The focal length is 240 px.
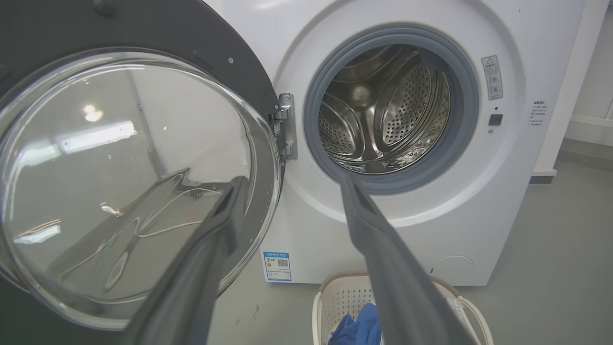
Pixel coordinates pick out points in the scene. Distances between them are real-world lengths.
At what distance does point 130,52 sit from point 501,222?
2.411 feet

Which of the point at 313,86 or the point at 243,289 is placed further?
the point at 243,289

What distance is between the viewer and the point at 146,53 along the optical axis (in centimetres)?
24.3

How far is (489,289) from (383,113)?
0.62 meters

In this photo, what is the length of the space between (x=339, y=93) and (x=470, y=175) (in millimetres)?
479

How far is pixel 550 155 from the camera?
1.01 meters

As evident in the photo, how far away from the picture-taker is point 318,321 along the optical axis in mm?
449

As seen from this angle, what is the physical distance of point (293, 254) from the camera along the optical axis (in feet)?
2.01

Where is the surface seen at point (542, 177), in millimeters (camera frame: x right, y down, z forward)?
(1155, 53, 1074)

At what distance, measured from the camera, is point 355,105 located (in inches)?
32.49

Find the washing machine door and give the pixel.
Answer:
(120, 168)

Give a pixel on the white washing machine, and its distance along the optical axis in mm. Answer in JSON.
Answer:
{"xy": [311, 225], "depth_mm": 568}

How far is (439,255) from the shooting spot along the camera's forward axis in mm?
575

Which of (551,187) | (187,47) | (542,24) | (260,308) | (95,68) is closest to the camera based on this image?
(95,68)

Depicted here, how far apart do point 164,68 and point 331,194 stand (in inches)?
16.00

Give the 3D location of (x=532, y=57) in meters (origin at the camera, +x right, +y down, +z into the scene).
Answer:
(0.393, -0.187, 0.378)

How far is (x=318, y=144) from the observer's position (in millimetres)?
503

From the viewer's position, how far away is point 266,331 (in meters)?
0.57

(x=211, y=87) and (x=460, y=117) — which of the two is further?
(x=460, y=117)
